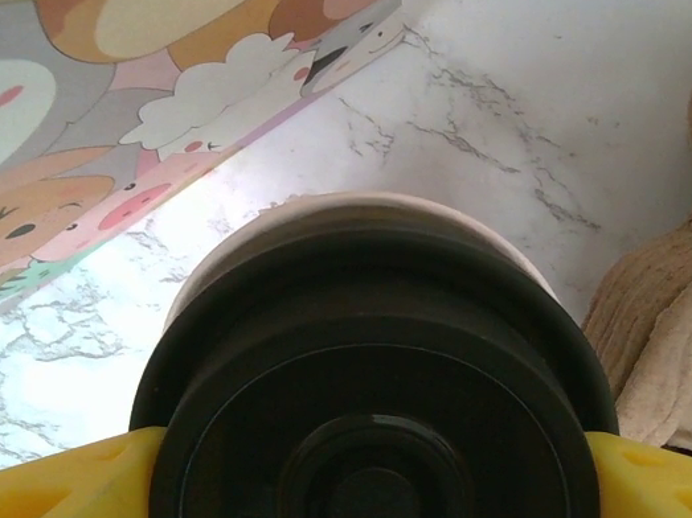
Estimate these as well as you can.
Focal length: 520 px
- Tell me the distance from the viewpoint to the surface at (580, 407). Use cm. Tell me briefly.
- Somewhere near 8.9 cm.
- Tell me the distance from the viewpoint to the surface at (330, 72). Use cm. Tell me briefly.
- Somewhere near 17.4 cm.
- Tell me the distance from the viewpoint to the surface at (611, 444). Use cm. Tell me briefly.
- Somewhere near 8.1 cm.
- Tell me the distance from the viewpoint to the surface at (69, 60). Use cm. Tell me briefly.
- Somewhere near 8.0 cm.
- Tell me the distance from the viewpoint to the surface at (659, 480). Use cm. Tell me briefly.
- Somewhere near 6.9 cm.
